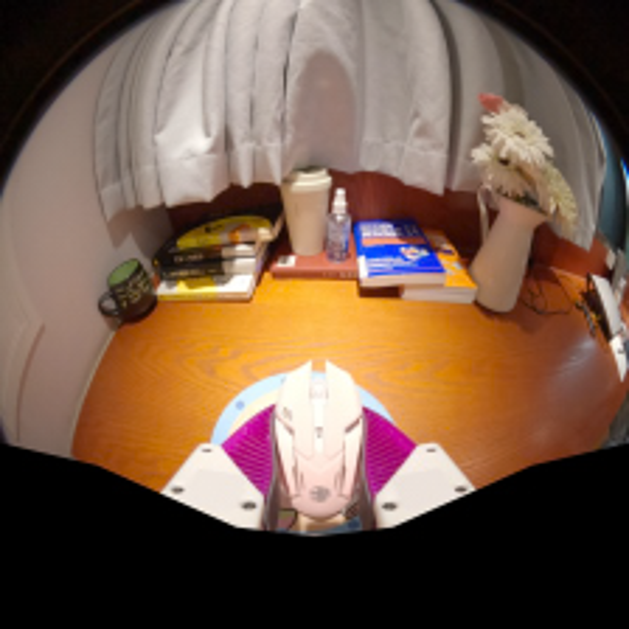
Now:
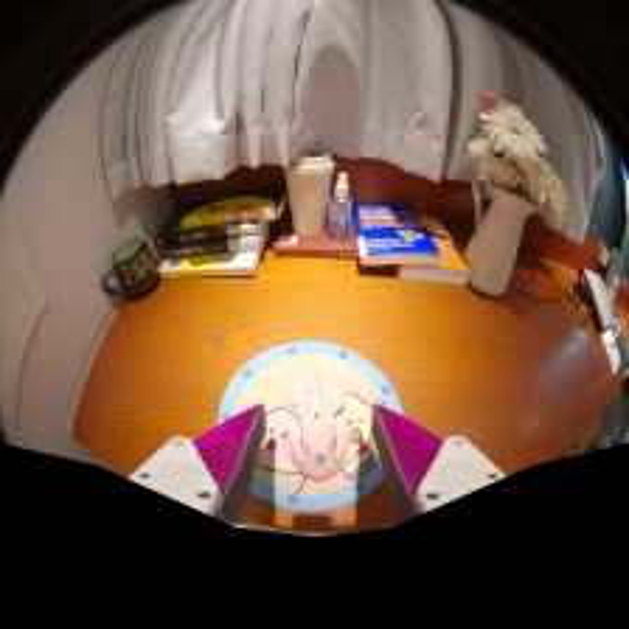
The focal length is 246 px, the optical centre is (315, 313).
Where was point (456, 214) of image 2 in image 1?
[461, 227]
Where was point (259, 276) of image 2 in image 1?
[256, 300]
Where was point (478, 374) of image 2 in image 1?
[486, 400]
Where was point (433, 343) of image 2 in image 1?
[438, 370]
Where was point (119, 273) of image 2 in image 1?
[115, 296]
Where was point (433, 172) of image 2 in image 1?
[436, 184]
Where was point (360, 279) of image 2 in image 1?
[361, 301]
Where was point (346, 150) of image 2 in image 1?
[343, 164]
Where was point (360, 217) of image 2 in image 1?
[361, 234]
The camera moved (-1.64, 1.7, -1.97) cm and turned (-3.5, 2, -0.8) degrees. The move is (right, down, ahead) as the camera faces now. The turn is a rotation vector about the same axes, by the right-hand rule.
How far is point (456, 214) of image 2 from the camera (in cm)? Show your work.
In image 1: (461, 227)
Lens distortion: too large to triangulate
Estimated depth ≈ 52.2 cm
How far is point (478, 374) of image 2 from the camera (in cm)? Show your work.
In image 1: (486, 400)
Lens distortion: too large to triangulate
Estimated depth ≈ 29.8 cm
